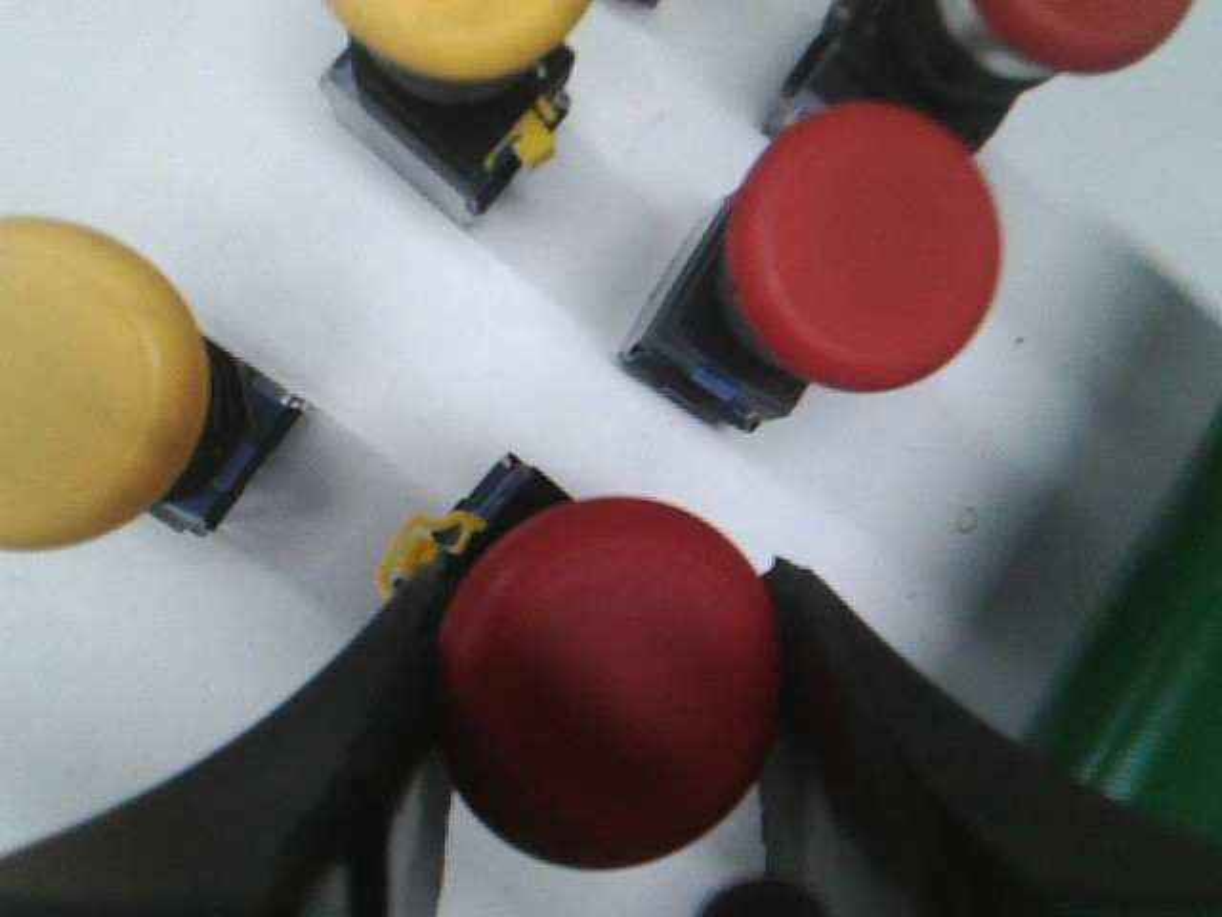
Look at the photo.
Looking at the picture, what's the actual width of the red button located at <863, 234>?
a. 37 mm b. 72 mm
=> a
